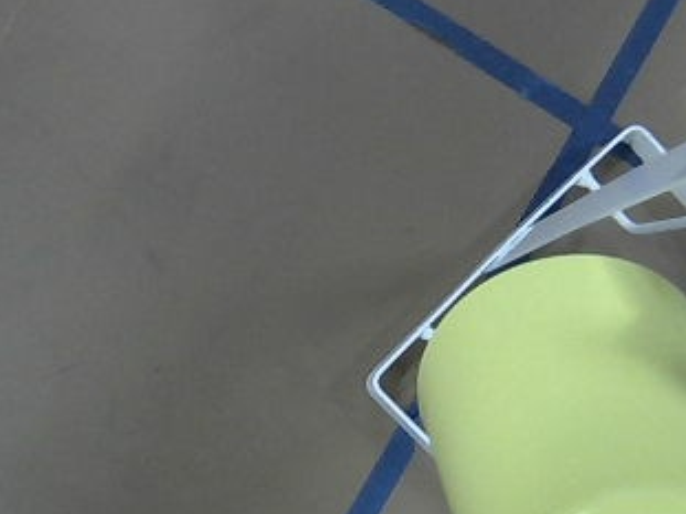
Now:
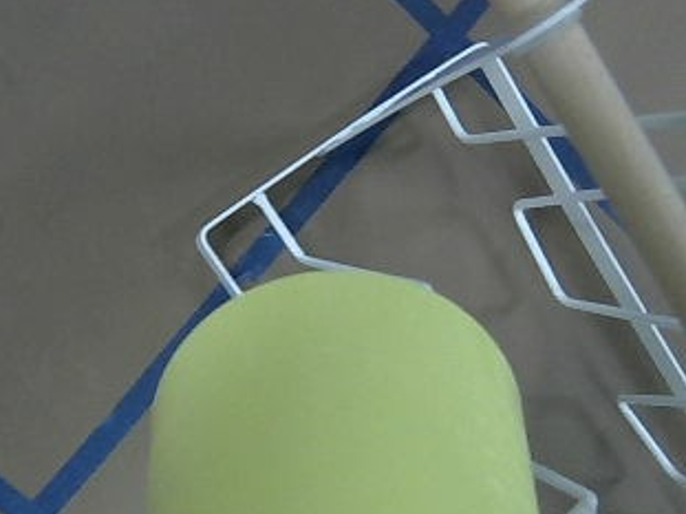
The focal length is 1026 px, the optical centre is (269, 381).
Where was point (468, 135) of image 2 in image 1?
[637, 226]
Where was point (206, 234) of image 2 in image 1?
[377, 379]
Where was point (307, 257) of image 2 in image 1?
hidden
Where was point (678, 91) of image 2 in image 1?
out of view
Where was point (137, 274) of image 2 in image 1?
[313, 433]
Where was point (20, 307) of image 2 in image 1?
[201, 489]
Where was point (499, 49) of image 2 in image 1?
out of view
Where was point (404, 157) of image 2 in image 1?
hidden
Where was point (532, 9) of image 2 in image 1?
out of view
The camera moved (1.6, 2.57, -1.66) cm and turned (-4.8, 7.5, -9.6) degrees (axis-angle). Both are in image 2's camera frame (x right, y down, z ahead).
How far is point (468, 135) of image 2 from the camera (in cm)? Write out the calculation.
Same point in image 1: (637, 226)
Lens distortion: small
Without the rotation = (637, 226) rotated by (4.8, -7.5, 9.6) degrees = (523, 196)
Parallax in y = 196 − 135 = 61 px
Pixels from centre = 196 − 381 = -185 px
Depth = (focal length × move down − pixels from centre × move ahead) ÷ parallax = (1026 × 2.57 − (-185) × (-1.66)) ÷ 61 = (2636.82 − 307.1) ÷ 61 = 2329.72 ÷ 61 = 38.2 cm
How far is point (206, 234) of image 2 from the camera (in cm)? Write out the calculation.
Same point in image 1: (377, 379)
Lens distortion: small
Without the rotation = (377, 379) rotated by (4.8, -7.5, 9.6) degrees = (249, 300)
Parallax in y = 300 − 234 = 66 px
Pixels from centre = 300 − 381 = -81 px
Depth = (focal length × move down − pixels from centre × move ahead) ÷ parallax = (1026 × 2.57 − (-81) × (-1.66)) ÷ 66 = (2636.82 − 134.46) ÷ 66 = 2502.36 ÷ 66 = 37.9 cm
